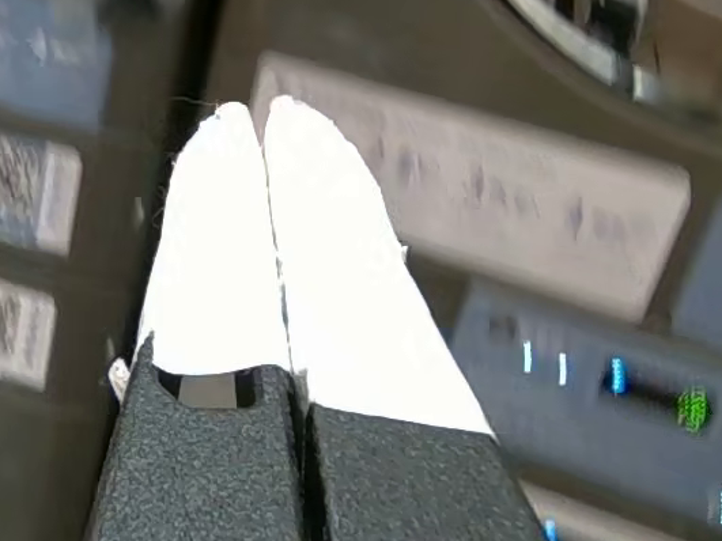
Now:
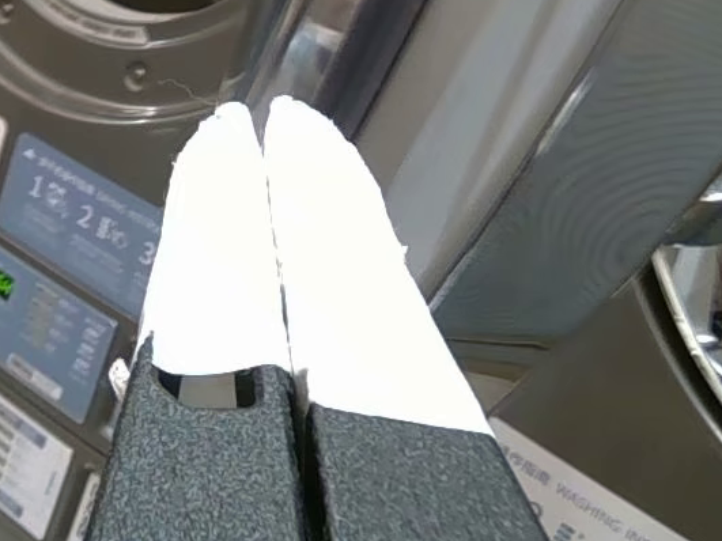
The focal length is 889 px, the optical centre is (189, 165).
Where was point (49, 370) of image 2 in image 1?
out of view
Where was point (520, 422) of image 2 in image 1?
[351, 73]
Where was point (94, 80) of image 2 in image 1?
out of view
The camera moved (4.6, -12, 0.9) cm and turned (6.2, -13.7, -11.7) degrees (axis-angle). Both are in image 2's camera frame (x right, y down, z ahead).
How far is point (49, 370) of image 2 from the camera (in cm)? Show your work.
Same point in image 1: out of view, so can't triangulate
Depth ≈ 79.0 cm
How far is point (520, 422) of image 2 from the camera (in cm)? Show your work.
Same point in image 1: (351, 73)
Lens distortion: small
Corrected for the turn = (351, 73) rotated by (-6.2, 13.7, 11.7) degrees = (590, 226)
Disparity in y = 226 - 422 = -196 px
Pixels from centre = 226 - 165 = 61 px
Depth = (focal length * move down - pixels from centre * move ahead) / disparity = (889 * (-12) - 61 * 0.9) / (-196) = (-10668 - 54.9) / (-196) = -10722.9 / (-196) = 54.7 cm
